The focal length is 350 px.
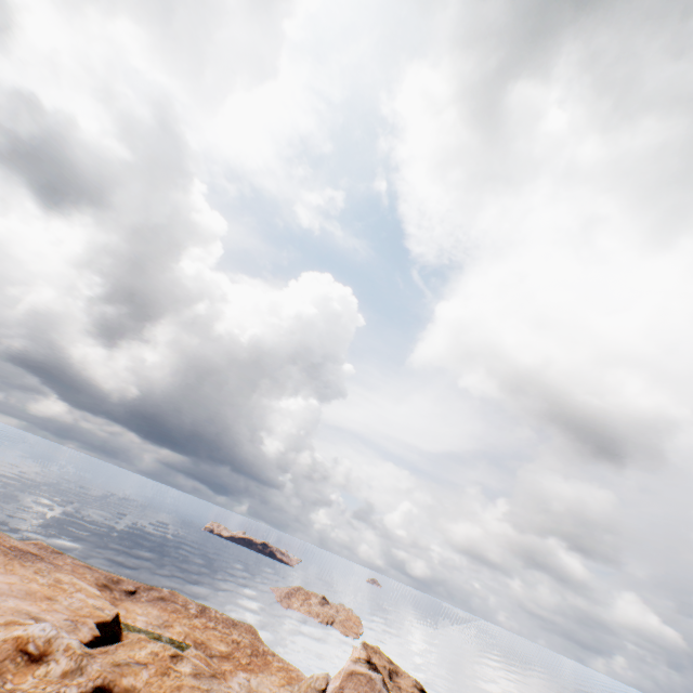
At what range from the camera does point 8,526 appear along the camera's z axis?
2611 inches

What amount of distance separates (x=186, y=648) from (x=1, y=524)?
59.4 m

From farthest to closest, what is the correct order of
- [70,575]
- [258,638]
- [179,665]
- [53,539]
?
[53,539], [258,638], [70,575], [179,665]

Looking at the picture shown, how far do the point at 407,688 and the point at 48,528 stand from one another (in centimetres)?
7782

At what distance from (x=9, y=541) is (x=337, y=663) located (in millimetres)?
65321

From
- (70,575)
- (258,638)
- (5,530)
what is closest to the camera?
(70,575)

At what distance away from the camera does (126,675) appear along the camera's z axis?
19.4m

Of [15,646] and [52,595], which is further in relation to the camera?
[52,595]

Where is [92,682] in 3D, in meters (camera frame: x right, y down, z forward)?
(-13.11, 17.36, 17.89)

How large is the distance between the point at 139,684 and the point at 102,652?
447cm

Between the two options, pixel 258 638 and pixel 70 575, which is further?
pixel 258 638

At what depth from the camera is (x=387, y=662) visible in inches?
1972

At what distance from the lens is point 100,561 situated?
68562 mm

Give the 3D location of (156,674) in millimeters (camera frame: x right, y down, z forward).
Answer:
(-11337, 19541, 20672)

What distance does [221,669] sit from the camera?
33750 millimetres

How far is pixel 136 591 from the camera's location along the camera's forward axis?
127 feet

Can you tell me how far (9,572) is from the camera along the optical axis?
26.2 metres

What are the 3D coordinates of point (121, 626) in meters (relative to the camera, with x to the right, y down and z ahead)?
(-18.49, 23.04, 28.52)

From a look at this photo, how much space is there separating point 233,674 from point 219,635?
22.2 ft

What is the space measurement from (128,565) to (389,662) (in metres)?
56.7

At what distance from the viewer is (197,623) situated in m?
39.3

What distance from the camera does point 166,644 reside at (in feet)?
77.6

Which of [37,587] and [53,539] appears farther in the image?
[53,539]
